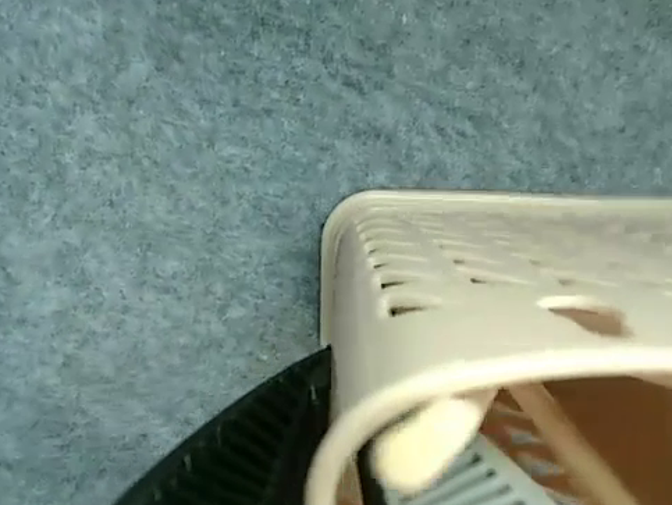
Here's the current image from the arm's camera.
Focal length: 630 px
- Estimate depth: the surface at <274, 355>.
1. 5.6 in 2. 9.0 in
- 2
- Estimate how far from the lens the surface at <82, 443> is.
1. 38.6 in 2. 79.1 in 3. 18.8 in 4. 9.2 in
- 4
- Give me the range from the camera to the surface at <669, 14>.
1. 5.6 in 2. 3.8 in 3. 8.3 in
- 3
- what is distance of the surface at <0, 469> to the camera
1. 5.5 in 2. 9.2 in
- 2
